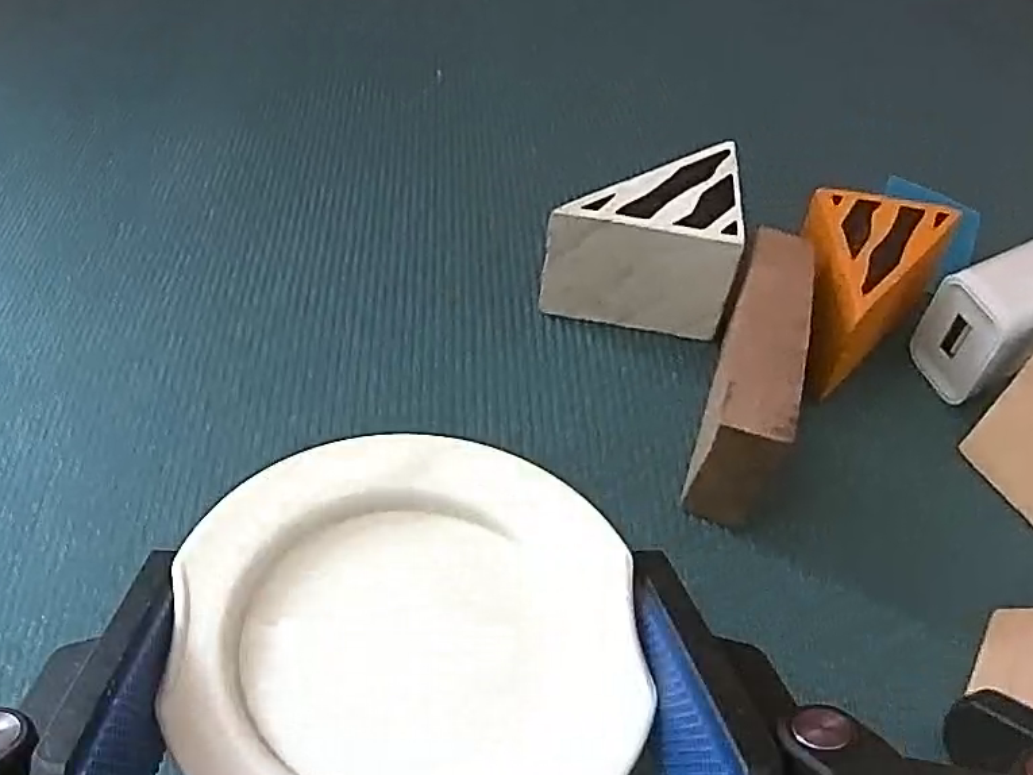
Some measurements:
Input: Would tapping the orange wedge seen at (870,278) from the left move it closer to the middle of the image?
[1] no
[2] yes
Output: 1
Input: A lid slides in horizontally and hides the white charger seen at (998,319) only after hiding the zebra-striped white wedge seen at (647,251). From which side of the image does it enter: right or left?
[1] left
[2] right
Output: 1
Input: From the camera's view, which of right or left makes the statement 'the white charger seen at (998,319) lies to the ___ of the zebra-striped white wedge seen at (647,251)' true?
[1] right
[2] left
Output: 1
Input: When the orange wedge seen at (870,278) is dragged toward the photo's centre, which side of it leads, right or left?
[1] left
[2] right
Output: 1
